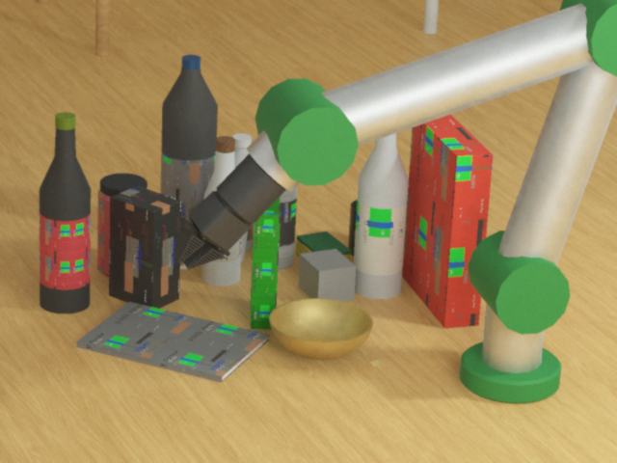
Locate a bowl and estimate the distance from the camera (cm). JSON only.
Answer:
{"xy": [320, 327], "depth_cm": 325.6}

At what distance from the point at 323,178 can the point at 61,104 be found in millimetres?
1383

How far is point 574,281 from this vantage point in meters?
3.49

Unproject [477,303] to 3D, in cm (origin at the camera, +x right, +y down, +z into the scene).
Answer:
(25.4, 10.8, 330.1)

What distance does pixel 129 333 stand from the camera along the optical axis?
3.21 m

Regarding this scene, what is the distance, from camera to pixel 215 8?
4.77 m

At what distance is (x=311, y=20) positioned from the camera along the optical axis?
4719mm

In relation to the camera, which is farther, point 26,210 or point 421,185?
point 26,210

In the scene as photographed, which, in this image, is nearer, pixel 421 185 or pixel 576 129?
pixel 576 129

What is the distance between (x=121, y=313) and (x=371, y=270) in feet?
1.29

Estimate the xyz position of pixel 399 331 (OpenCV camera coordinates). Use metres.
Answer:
(0.136, 0.149, 3.285)

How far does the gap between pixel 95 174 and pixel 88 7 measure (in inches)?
39.10

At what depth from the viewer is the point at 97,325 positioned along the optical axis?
3.23 meters

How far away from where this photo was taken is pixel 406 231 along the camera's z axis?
3.44 meters

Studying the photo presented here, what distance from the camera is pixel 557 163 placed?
2.99m

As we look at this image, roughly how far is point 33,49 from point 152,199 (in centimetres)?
124.3

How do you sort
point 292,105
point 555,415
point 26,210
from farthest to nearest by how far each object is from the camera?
point 26,210
point 555,415
point 292,105

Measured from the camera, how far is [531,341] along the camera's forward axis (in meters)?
3.08
